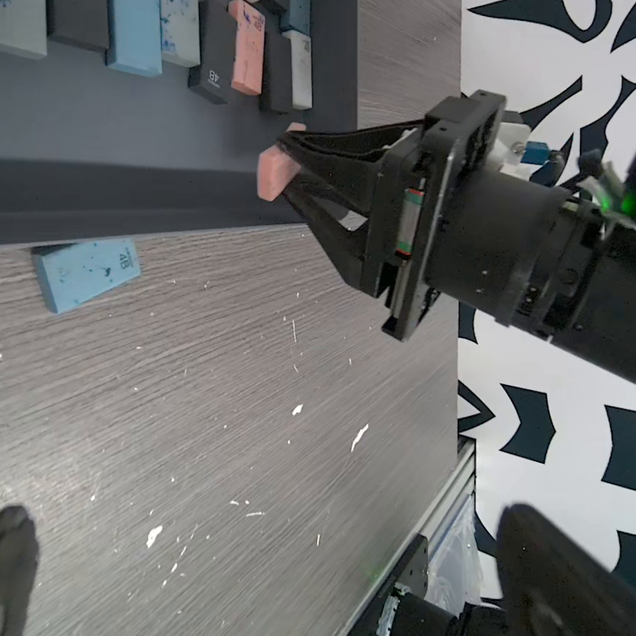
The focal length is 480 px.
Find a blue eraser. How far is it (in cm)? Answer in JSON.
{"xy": [79, 269], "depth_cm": 20.9}
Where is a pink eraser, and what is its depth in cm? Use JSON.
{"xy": [246, 83], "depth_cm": 28.5}
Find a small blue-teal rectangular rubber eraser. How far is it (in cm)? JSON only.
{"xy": [136, 29], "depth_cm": 22.2}
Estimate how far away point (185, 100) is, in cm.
26.2
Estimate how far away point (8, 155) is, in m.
0.192
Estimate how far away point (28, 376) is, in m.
0.204
